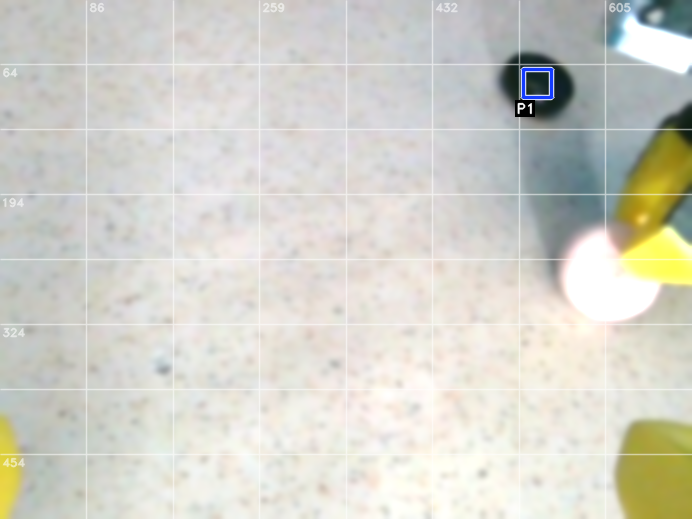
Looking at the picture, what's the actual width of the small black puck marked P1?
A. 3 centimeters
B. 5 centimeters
B. 5 centimeters
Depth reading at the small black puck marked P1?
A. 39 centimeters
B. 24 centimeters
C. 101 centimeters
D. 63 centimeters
A. 39 centimeters
